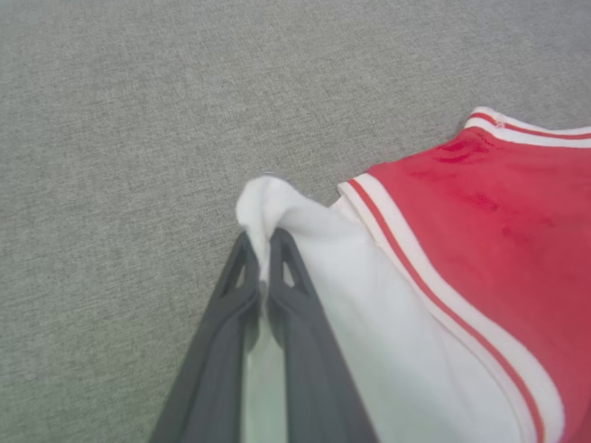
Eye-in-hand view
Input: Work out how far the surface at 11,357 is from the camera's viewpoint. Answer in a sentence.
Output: Looking through the camera, the surface at 11,357 is about 5.1 inches away.
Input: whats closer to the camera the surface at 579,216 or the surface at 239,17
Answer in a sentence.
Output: The nearer to the camera, of the surface at 579,216 and the surface at 239,17, is the surface at 579,216.
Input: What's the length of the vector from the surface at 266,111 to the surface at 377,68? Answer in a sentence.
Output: Going straight from the surface at 266,111 to the surface at 377,68 covers 2.9 inches.
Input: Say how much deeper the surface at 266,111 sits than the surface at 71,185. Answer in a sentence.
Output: The difference in camera distance, the surface at 266,111 minus the surface at 71,185, is 1.0 inches.
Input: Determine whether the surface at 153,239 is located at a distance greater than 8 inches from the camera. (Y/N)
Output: N.
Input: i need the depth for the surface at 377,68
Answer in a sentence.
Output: The range from the camera to the surface at 377,68 is 8.1 inches.
